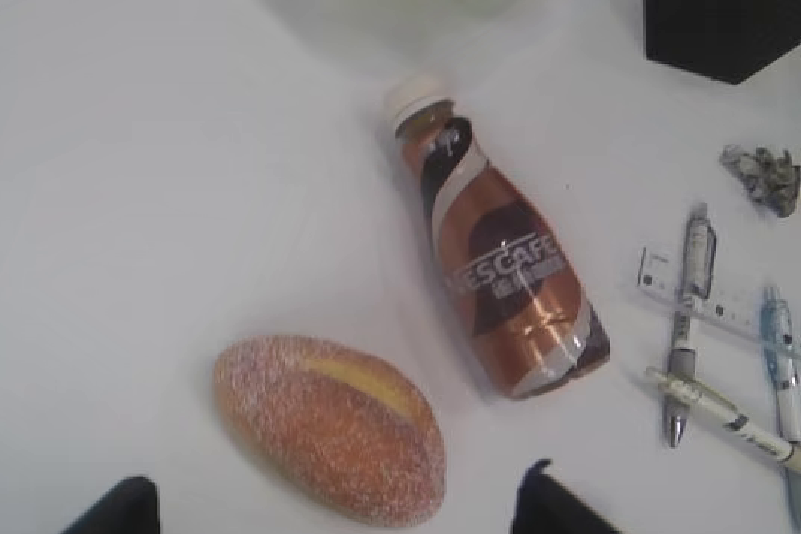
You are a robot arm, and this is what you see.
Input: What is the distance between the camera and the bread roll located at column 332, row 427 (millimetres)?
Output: 281 mm
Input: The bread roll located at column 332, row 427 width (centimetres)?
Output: 6.1 cm
